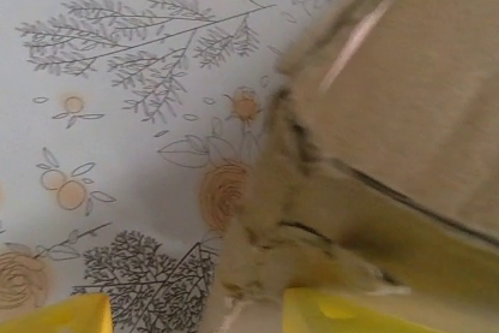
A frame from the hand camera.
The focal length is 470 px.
camera view, up or down, to get the fingers pointed at the cardboard @ (408, 190)
up
How far should you strafe to line up with the cardboard @ (408, 190)? (Unit: m) Just the number. Use signs: + is right.
0.031
Camera distance of the cardboard @ (408, 190)? (Unit: m) Just the number.
0.069
